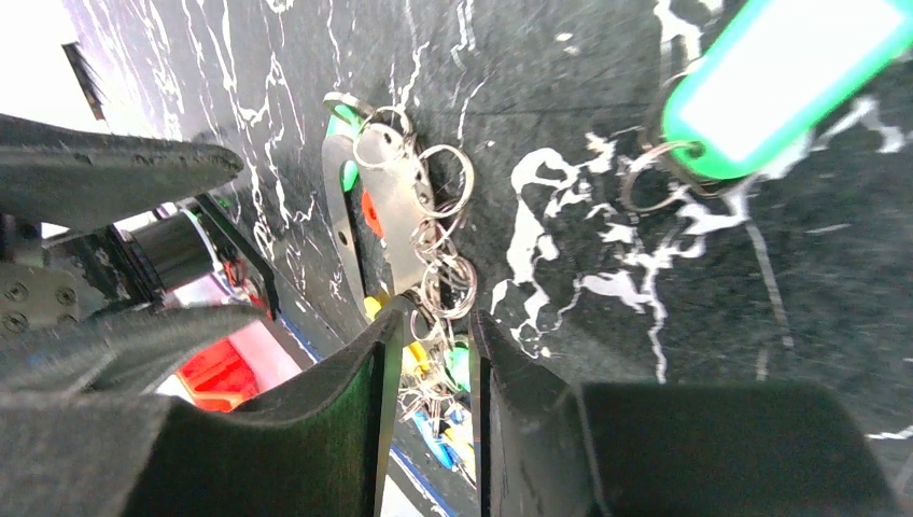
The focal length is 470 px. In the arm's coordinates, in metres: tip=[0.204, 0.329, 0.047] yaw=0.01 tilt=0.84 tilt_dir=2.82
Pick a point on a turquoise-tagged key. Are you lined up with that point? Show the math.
Turquoise-tagged key: at (800, 51)
Going straight down, the gripper lands at: (497, 276)
Offset right in the picture ≈ 0.066 m
Offset up in the picture ≈ 0.085 m
Picture right, in the arm's axes = (cos(yaw), sin(yaw)) = (cos(0.01), sin(0.01)) = (1.000, 0.010)
Picture up, in the arm's axes = (-sin(yaw), cos(yaw)) = (-0.010, 1.000)
Move = offset right * picture right + offset up * picture up = 0.066 * (1.000, 0.010) + 0.085 * (-0.010, 1.000) = (0.065, 0.086) m
Target = tip + move = (0.204, 0.329) + (0.065, 0.086) = (0.269, 0.415) m
Distance to move = sqrt(0.065^2 + 0.086^2) = 0.108 m
Lined up (within 0.02 m)? 0.108 >= 0.02, so no
